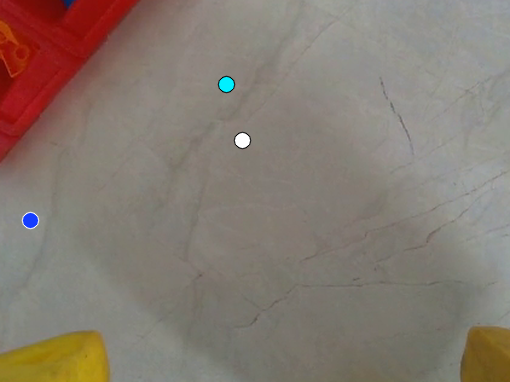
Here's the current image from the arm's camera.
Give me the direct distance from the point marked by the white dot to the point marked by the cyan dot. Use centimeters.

around 3.9 cm

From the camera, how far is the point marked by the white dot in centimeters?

around 31.3 cm

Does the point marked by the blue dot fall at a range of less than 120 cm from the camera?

yes

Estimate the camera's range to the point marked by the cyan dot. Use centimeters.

around 31.4 cm

